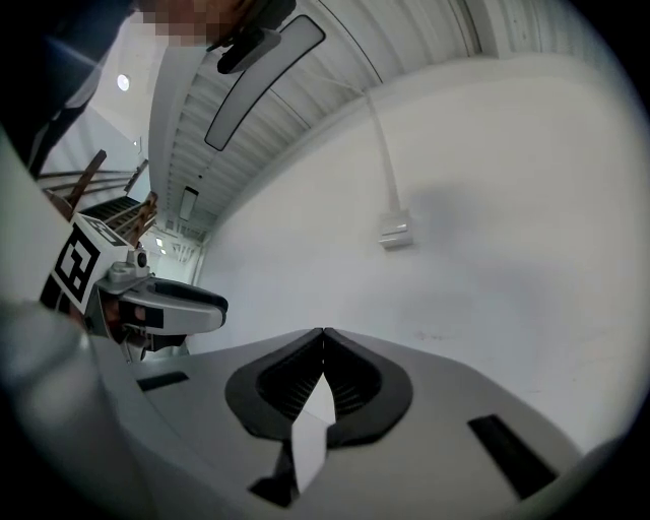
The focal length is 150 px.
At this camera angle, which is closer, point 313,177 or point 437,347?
point 437,347

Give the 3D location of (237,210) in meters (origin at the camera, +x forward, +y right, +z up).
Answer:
(1.705, -1.086, 0.554)

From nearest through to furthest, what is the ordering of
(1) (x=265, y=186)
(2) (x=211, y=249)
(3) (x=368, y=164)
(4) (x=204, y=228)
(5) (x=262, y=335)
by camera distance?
1. (3) (x=368, y=164)
2. (5) (x=262, y=335)
3. (1) (x=265, y=186)
4. (2) (x=211, y=249)
5. (4) (x=204, y=228)

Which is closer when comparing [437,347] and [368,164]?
[437,347]

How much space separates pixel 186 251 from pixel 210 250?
233.3cm

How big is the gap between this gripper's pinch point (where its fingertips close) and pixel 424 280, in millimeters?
314

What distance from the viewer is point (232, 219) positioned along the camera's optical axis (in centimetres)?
172.5

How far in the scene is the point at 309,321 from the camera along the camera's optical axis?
486 mm

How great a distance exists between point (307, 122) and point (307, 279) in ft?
4.630

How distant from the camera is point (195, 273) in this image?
9.612 ft

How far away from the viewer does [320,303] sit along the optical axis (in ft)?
1.583

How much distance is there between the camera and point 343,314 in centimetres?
41.8

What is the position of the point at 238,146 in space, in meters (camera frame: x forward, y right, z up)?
(1.354, -0.963, 1.205)

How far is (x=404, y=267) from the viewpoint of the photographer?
354 mm

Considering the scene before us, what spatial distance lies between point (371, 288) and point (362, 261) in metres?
0.085

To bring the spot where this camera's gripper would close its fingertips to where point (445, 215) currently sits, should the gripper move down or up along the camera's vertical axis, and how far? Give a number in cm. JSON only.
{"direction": "up", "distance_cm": 15.3}

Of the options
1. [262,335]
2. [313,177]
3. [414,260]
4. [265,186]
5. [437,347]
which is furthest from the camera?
[265,186]

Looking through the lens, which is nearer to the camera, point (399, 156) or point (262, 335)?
point (399, 156)

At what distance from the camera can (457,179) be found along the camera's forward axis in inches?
12.44

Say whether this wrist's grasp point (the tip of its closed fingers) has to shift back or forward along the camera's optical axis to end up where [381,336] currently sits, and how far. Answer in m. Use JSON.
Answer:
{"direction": "forward", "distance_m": 0.228}

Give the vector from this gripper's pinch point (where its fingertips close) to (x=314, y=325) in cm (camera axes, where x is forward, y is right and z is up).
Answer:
(36.2, -2.9, -17.2)

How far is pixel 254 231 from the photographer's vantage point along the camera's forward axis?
1.063 m

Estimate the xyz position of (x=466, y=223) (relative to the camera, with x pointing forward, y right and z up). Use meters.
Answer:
(0.283, 0.333, 0.075)

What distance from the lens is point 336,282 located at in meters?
0.468

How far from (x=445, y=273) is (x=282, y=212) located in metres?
0.815

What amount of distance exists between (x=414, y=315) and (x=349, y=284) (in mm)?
192

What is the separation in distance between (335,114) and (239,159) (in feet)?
4.151
